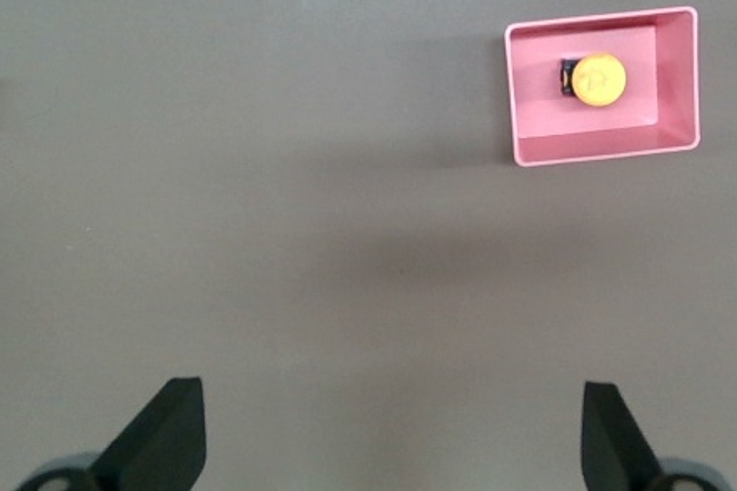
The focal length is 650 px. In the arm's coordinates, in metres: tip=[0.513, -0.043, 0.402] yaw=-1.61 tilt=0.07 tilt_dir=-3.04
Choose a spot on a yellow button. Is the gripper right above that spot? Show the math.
Yellow button: pixel (598, 79)
Spot straight below the gripper: (420, 148)
Gap right in the image ≈ 0.132 m
Gap up in the image ≈ 0.063 m
Image right, in the arm's axes = (cos(yaw), sin(yaw)) = (cos(-1.61), sin(-1.61)) = (-0.039, -0.999)
Image up, in the arm's axes = (-sin(yaw), cos(yaw)) = (0.999, -0.039)
Move = gap right × image right + gap up × image up = 0.132 × (-0.039, -0.999) + 0.063 × (0.999, -0.039) = (0.058, -0.134) m
Target = tip + move = (0.513, -0.043) + (0.058, -0.134) = (0.571, -0.177) m
Distance to move = √(0.058² + (-0.134)²) = 0.146 m
Lined up (within 0.02 m)? 0.146 ≥ 0.02, so no
